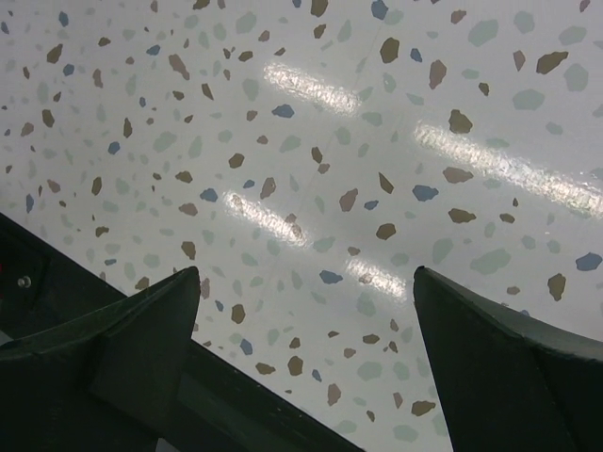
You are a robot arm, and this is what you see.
* **greater camera distance (the spot at pixel (414, 407), the spot at pixel (578, 176)):** spot at pixel (414, 407)
* **measured distance the spot at pixel (399, 51) to the spot at pixel (263, 104) (inches):** 5
* **estimated 3D distance, the spot at pixel (497, 251) to the spot at pixel (578, 176) (inches):** 3
* **the spot at pixel (497, 251) vs the spot at pixel (263, 104) nearer:** spot at pixel (497, 251)
